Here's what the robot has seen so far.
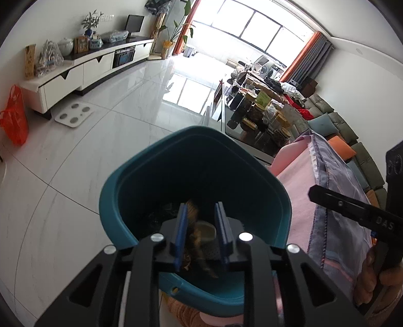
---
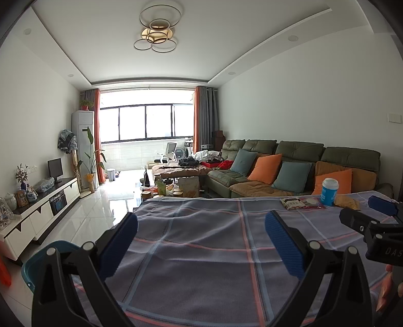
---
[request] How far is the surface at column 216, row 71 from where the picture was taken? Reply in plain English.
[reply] Around 2.99 metres.
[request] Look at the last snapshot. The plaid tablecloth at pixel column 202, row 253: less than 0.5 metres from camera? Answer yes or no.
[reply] yes
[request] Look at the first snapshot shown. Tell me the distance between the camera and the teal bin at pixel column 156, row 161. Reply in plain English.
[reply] The teal bin at pixel column 156, row 161 sits about 0.18 metres away.
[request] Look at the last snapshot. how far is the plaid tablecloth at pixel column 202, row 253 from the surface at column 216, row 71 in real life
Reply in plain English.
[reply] ~3.51 metres
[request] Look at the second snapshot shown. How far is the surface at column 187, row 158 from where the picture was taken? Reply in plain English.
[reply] 3.17 metres.
